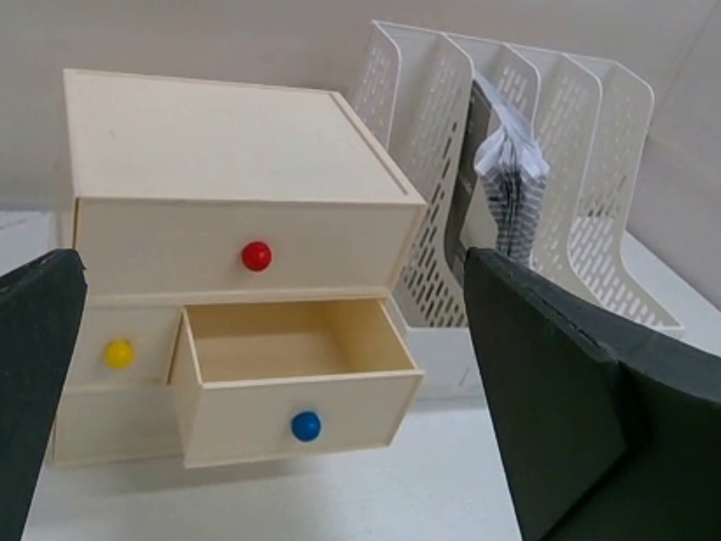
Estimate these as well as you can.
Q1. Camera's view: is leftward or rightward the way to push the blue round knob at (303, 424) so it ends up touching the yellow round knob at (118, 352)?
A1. leftward

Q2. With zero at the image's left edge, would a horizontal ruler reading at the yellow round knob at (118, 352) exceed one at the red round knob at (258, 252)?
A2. no

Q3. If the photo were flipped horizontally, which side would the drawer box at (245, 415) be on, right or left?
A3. right

